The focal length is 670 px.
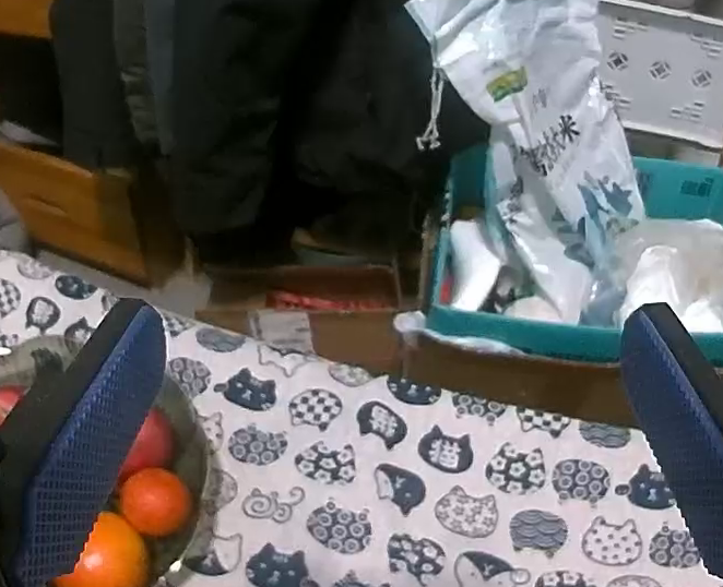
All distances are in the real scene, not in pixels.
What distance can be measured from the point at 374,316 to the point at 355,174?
0.655 ft

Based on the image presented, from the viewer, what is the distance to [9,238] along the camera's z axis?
101.5 cm

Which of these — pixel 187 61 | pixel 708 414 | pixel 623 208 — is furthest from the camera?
pixel 623 208

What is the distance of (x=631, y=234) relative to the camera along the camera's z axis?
0.608 metres

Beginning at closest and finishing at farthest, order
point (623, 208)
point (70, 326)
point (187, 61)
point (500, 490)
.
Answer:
point (500, 490)
point (70, 326)
point (187, 61)
point (623, 208)

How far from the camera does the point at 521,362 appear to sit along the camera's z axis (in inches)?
24.58

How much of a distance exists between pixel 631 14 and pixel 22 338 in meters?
0.709

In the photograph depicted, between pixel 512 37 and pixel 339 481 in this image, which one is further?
pixel 512 37

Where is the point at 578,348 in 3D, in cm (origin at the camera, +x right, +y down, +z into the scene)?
(19.6, 5.6, 59.9)

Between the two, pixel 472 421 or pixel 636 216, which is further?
pixel 636 216

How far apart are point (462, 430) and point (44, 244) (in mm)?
880

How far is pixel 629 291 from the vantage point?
61.5 cm

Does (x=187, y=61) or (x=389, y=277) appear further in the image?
(x=389, y=277)

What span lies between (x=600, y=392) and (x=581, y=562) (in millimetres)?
250

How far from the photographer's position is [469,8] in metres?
0.533

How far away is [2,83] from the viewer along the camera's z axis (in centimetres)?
100.8

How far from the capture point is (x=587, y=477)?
44.9 cm

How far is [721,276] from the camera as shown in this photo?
0.592 m

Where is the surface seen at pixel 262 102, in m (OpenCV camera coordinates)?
(-0.100, -0.188, 0.648)

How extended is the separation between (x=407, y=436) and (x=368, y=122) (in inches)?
14.49

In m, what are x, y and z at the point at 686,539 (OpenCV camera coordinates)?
(0.222, 0.188, 0.420)

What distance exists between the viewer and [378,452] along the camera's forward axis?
1.501 ft

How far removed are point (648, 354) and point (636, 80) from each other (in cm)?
72.3
